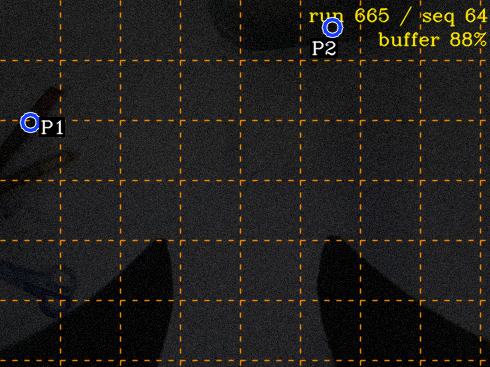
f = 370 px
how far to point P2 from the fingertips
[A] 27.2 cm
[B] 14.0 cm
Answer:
A
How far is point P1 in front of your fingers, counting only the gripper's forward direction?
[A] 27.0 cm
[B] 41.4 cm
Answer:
A
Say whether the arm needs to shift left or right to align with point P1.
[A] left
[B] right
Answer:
A
